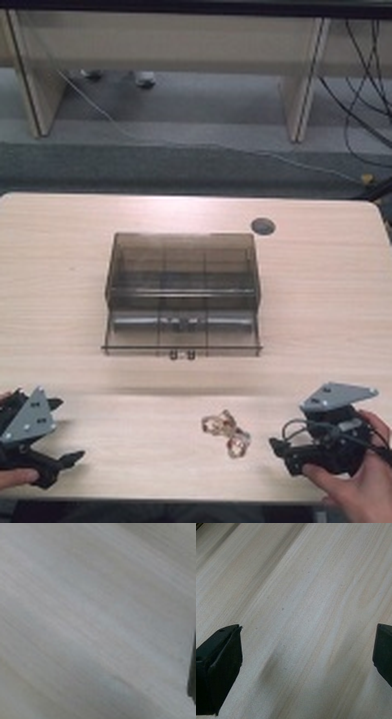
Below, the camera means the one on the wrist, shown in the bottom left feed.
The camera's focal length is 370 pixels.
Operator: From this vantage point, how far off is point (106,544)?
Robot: About 157 millimetres from the camera.
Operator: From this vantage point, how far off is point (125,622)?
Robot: About 146 millimetres from the camera.
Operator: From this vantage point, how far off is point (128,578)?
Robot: About 153 millimetres from the camera.
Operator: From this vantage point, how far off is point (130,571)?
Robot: About 154 millimetres from the camera.
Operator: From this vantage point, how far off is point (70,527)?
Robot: About 159 millimetres from the camera.
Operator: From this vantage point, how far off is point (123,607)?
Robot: About 148 millimetres from the camera.
